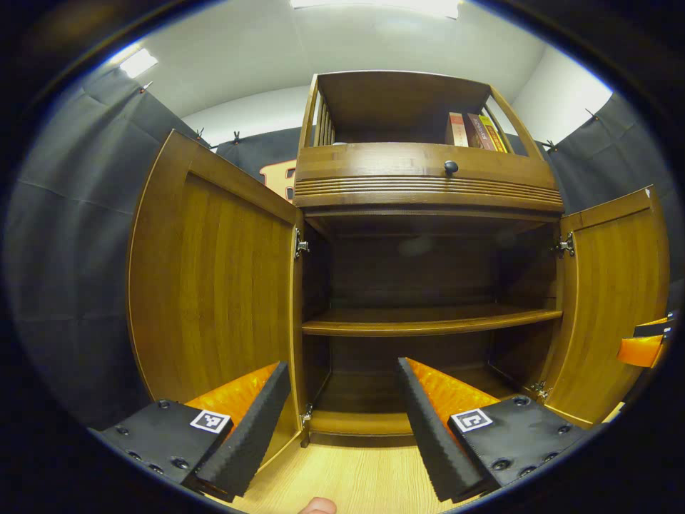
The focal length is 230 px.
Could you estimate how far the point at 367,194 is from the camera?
1.266 feet

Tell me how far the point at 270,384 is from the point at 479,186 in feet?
1.510

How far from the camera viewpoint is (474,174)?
364 mm

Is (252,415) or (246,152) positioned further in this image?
(246,152)

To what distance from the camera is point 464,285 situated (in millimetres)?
670

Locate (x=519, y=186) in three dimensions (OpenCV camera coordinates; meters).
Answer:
(0.359, -0.163, 0.341)

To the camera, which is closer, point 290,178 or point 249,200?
point 249,200

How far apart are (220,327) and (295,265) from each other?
18.6 centimetres

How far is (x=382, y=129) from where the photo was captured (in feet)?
2.562

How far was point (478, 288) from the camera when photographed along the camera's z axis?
66.3 cm

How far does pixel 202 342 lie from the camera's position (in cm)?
16.8

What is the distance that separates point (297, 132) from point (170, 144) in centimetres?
112.0

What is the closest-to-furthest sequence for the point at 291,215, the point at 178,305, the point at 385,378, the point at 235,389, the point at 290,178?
the point at 235,389
the point at 178,305
the point at 291,215
the point at 385,378
the point at 290,178

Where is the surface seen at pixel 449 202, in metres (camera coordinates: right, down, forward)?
(0.191, -0.111, 0.365)

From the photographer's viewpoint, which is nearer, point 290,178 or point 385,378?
point 385,378

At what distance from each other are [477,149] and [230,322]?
550mm

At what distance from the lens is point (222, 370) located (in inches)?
7.29

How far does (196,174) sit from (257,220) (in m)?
0.116

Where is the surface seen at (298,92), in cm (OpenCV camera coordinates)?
(-28.2, -122.5, 110.6)

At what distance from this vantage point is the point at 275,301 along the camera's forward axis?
31.5 centimetres

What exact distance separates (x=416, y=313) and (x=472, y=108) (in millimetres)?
822

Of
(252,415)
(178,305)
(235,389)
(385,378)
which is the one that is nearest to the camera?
(252,415)

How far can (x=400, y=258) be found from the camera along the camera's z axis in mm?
692
